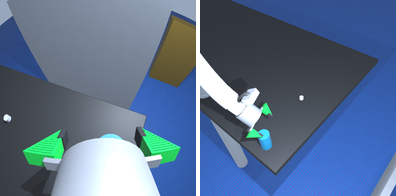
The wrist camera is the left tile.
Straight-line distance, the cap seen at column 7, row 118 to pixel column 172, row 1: 651 mm.
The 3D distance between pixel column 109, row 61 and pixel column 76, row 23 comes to 281 mm.
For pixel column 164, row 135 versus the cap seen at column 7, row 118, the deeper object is pixel column 164, row 135.
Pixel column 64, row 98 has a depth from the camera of 320 mm.
